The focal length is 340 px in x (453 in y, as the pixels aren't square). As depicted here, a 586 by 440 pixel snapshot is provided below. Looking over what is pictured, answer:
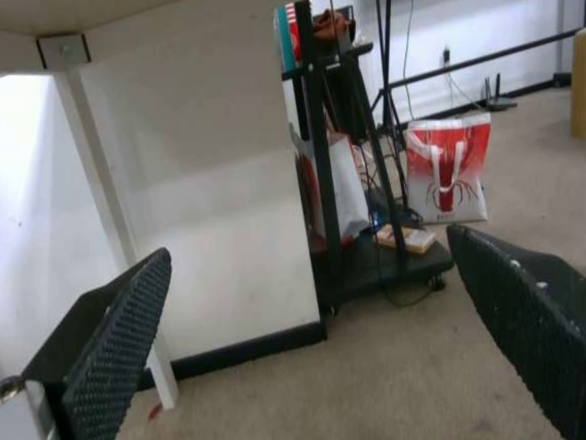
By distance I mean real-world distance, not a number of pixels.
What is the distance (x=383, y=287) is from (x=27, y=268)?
3.183 ft

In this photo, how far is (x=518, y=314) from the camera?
8.7 cm

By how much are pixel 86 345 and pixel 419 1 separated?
317.2 centimetres

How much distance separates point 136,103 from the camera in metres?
0.769

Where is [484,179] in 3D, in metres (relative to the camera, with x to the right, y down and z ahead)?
(0.931, -0.146, 1.657)

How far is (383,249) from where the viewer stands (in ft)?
3.702

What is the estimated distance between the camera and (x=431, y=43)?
2825 millimetres

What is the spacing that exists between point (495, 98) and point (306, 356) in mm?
2821

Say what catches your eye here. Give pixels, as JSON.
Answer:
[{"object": "black cart", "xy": [361, 174]}]

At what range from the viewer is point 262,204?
0.853m

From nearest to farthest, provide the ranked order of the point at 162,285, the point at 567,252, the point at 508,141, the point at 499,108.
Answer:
1. the point at 162,285
2. the point at 567,252
3. the point at 508,141
4. the point at 499,108

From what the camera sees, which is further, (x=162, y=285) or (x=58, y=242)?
(x=58, y=242)

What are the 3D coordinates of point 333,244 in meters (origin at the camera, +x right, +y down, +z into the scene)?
(0.124, 0.056, 1.029)

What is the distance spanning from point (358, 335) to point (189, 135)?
23.53 inches

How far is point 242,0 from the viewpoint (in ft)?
2.056

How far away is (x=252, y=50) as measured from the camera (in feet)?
2.514

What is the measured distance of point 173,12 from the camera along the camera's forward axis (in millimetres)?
622

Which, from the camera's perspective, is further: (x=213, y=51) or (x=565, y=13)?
(x=565, y=13)
